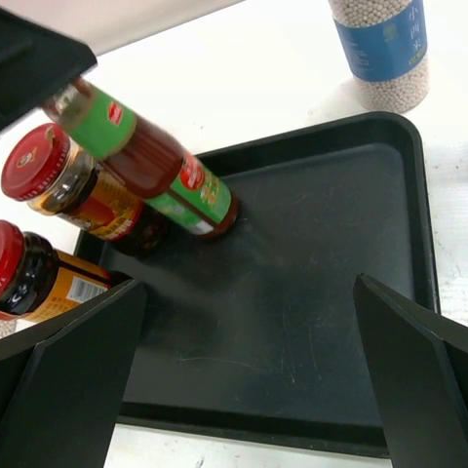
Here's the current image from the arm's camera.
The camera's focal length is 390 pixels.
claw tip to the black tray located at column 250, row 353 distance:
157 mm
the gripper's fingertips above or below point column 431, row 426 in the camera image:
above
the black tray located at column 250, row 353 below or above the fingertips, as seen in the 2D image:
below
